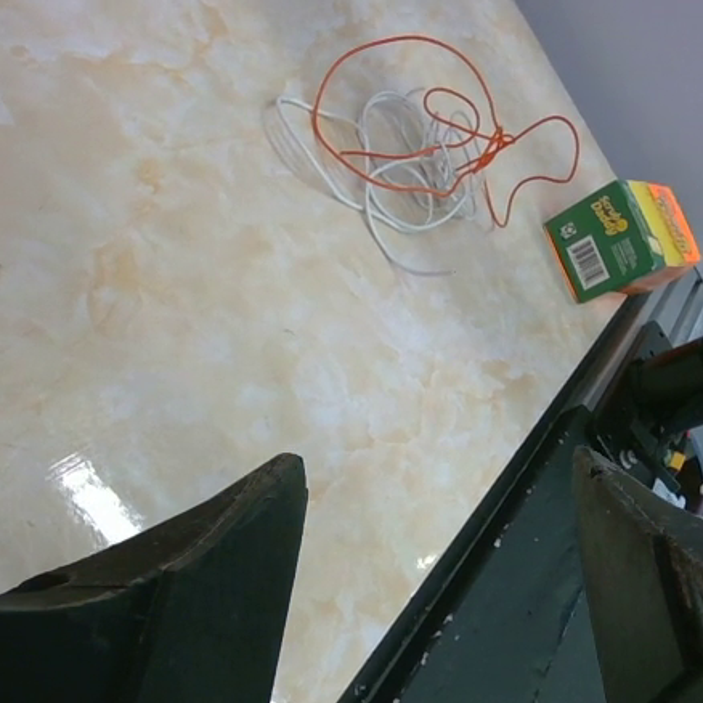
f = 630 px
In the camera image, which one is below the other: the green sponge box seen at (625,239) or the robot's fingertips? the robot's fingertips
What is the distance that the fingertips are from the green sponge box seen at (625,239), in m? 0.358 meters
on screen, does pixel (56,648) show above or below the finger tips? below
